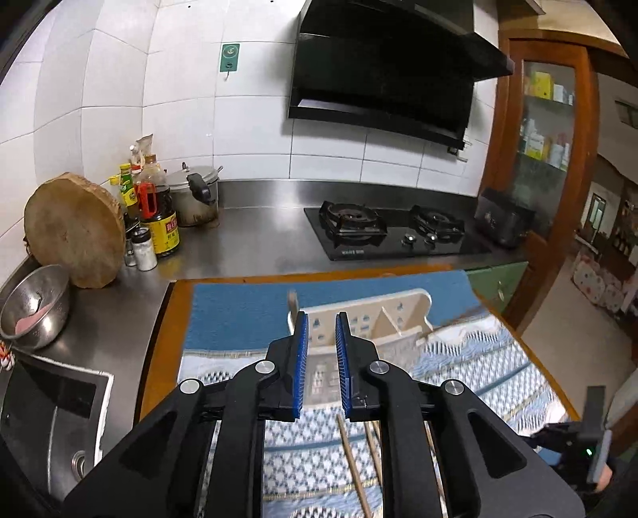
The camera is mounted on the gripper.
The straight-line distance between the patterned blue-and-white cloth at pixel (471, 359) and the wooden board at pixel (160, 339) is 592 mm.
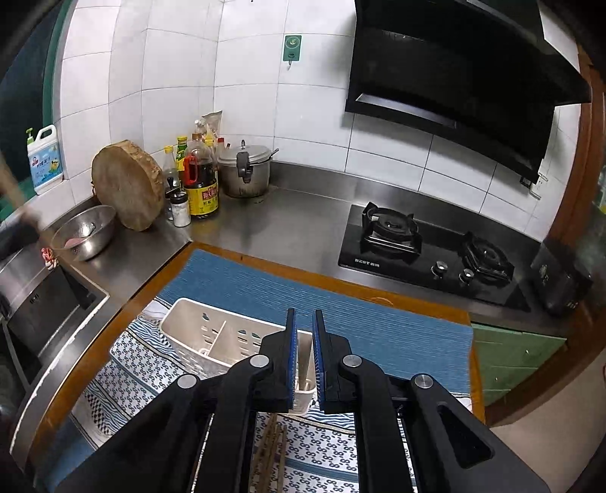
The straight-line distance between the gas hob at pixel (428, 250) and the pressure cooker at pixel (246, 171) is 675 mm.
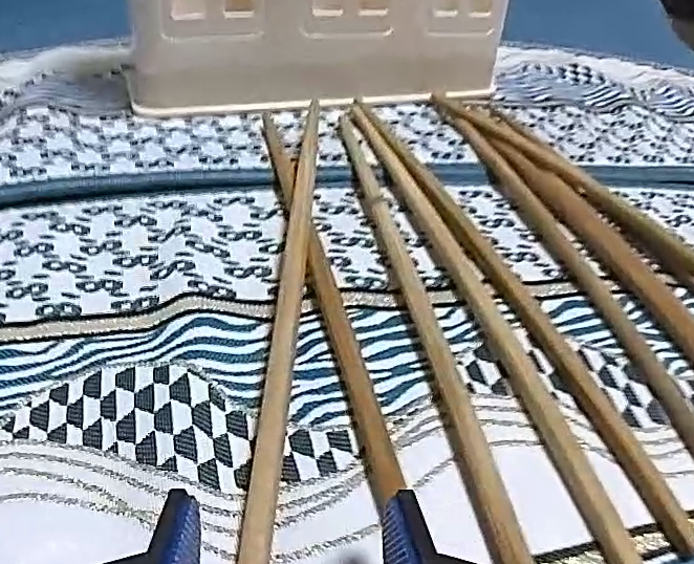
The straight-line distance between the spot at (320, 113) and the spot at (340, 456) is 185 mm.
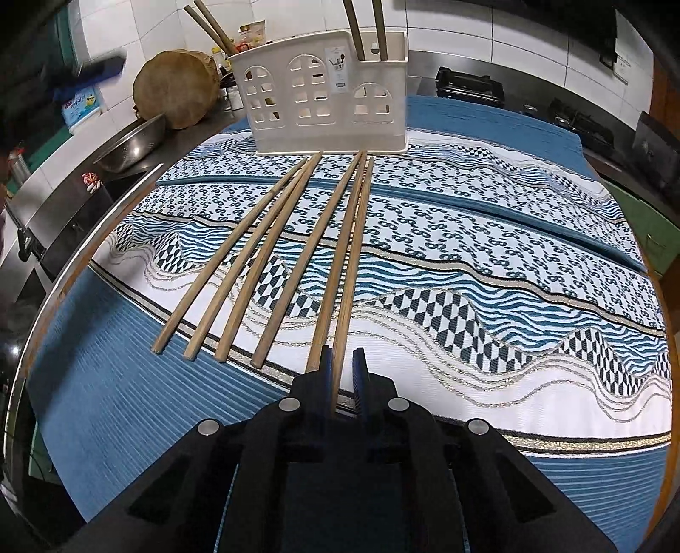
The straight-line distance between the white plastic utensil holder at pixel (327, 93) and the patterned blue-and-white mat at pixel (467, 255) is 207 mm.
